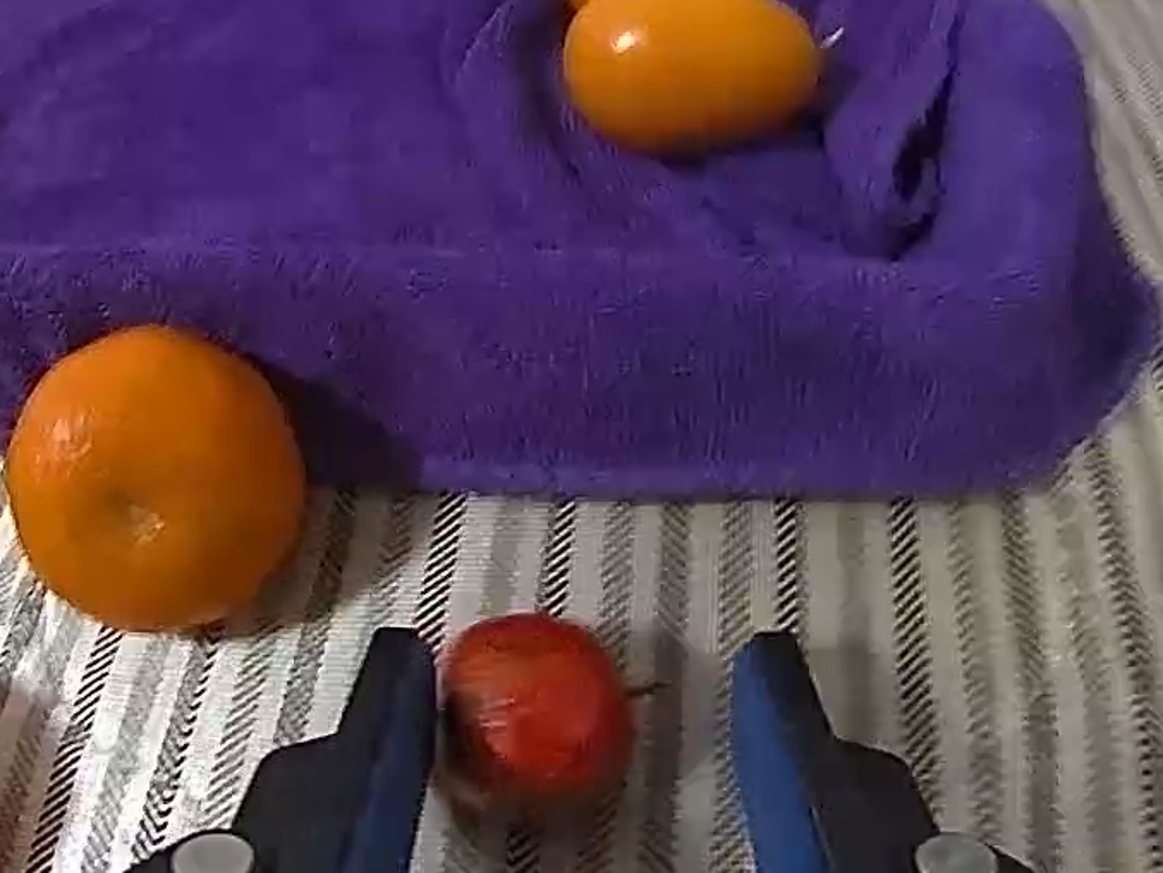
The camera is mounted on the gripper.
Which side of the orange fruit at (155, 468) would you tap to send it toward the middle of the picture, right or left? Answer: left
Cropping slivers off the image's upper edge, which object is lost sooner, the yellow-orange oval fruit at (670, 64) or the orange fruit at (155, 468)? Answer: the yellow-orange oval fruit
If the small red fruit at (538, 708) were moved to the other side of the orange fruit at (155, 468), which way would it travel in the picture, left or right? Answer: left
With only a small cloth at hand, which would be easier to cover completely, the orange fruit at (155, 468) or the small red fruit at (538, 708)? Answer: the small red fruit
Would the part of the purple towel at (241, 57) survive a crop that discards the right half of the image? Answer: yes
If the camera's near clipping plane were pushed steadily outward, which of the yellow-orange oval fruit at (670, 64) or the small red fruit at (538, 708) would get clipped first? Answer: the small red fruit
